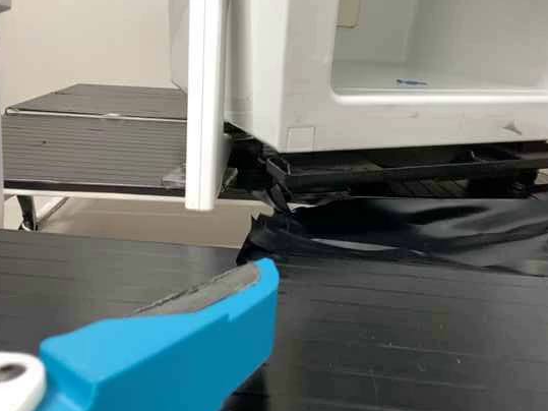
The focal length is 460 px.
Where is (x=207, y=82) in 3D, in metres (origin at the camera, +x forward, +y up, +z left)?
(0.270, 0.072, 0.039)

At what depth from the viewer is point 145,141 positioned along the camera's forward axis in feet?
1.589

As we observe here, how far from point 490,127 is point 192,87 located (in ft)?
0.642

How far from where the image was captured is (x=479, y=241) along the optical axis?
0.305 m

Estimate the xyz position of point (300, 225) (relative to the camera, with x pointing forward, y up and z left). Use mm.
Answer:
(307, -13, -18)

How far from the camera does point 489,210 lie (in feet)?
1.043

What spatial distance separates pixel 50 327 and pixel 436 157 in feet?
0.883

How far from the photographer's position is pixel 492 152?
343 millimetres

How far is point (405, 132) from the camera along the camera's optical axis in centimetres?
28.8

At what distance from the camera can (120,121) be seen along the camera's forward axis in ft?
1.851

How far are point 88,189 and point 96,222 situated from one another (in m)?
0.028

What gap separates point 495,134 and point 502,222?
60 mm

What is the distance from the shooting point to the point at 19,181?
36.3 centimetres

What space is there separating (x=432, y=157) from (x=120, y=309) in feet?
0.775

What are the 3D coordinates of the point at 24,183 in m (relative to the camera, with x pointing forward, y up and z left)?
(0.364, 0.017, 0.197)

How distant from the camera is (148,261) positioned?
0.254m

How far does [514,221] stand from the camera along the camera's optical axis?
12.60 inches
